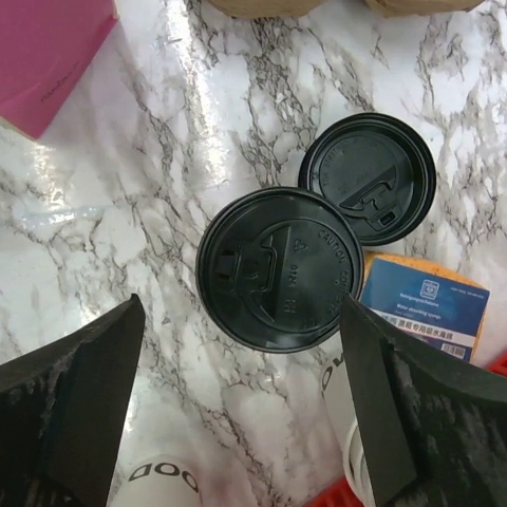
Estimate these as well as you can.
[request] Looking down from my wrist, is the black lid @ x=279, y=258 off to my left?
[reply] no
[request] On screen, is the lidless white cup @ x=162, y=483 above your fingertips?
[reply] no
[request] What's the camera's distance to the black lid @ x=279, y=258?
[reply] 21.4 cm
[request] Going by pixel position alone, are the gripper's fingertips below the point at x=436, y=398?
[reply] no
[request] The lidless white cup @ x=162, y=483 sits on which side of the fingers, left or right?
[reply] left
